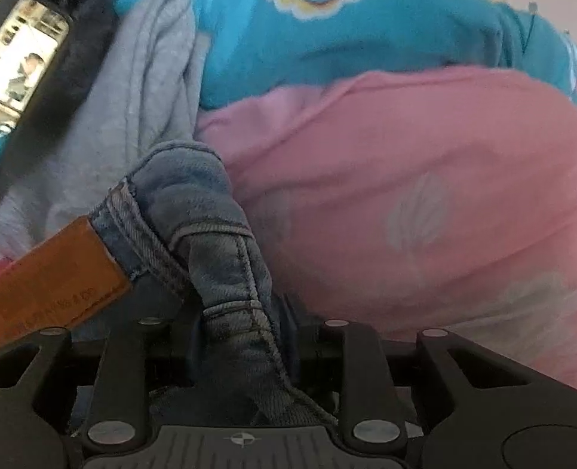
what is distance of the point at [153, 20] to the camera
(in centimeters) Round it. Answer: 28 cm.
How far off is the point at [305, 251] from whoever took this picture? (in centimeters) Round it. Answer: 31 cm.
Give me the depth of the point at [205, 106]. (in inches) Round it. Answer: 13 in.
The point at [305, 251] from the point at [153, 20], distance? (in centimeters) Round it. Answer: 20 cm.
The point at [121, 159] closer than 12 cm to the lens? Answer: Nope.
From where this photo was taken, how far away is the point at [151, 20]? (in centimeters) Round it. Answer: 28 cm.
